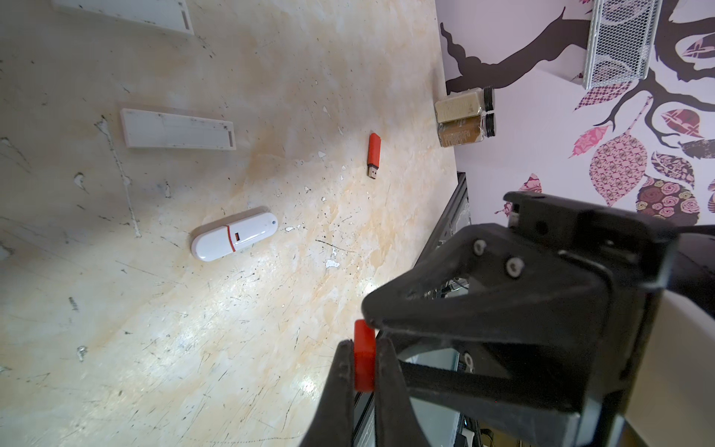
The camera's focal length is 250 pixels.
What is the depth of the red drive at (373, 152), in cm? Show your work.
True size: about 5.4 cm
Edges: (372, 178), (375, 133)
Size in the image = sqrt((375 - 372)^2 + (178 - 133)^2) = 45 px
Depth = focal length * true size / size in the image = 250 * 5.4 / 45 = 30.0 cm
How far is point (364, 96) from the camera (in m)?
0.307
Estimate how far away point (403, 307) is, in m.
0.097
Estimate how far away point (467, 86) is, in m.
0.618
